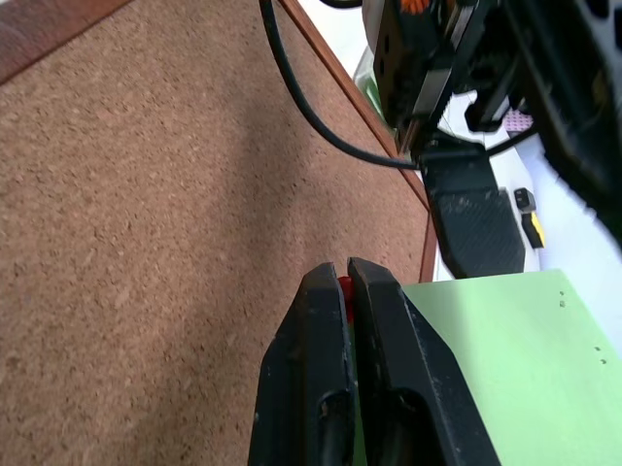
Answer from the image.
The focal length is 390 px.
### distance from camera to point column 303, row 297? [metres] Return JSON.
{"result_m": 0.077}

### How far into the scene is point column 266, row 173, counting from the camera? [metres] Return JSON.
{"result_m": 0.202}

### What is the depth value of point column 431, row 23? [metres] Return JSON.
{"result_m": 0.106}

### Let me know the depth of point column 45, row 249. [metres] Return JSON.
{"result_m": 0.119}

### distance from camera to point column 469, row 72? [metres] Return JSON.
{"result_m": 0.112}

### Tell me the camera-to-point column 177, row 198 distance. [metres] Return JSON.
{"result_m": 0.158}

